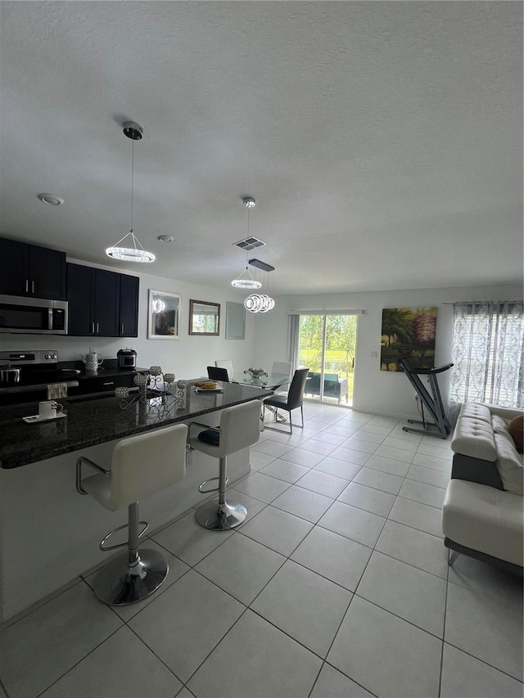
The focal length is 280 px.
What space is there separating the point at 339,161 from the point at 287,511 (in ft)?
8.57

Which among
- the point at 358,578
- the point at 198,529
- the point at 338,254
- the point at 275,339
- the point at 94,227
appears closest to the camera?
the point at 358,578

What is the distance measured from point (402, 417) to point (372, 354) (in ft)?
4.43

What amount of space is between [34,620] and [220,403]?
1471 millimetres

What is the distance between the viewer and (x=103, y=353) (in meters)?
4.42

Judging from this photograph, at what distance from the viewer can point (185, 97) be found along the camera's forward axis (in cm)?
124

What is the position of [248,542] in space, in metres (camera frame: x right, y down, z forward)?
(-0.10, 1.39, 2.04)

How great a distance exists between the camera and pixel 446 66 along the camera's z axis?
1042 millimetres

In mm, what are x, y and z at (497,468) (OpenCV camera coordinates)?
(1712, 869, 2055)

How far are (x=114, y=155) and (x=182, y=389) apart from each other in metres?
1.84

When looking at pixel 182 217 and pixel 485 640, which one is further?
pixel 182 217

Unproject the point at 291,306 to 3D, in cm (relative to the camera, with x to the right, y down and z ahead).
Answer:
(71, -104, 691)

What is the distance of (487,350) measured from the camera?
4.59m

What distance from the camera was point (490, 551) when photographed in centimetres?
170

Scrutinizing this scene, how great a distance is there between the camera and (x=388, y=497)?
2.69 meters

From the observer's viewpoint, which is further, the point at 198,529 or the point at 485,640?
the point at 198,529

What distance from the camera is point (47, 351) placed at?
3641 millimetres

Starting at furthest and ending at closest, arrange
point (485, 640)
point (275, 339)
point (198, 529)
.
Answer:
point (275, 339), point (198, 529), point (485, 640)

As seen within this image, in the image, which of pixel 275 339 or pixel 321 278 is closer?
pixel 321 278

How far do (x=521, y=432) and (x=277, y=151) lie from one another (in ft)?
10.4

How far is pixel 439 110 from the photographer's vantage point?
1.25 metres

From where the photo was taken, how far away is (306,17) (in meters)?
0.90

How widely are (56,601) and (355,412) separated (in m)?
5.39
